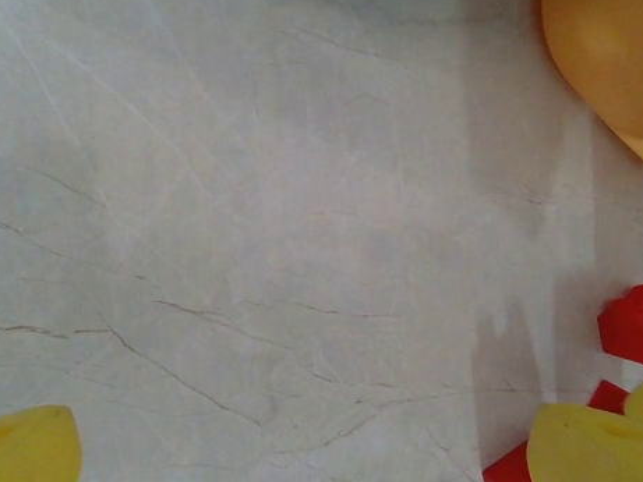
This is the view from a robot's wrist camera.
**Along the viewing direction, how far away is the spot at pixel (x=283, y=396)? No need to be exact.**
About 0.19 m

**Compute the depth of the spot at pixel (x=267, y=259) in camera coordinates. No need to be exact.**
About 0.18 m

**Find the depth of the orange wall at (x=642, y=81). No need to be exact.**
About 0.20 m

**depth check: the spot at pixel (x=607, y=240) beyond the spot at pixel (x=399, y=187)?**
Yes

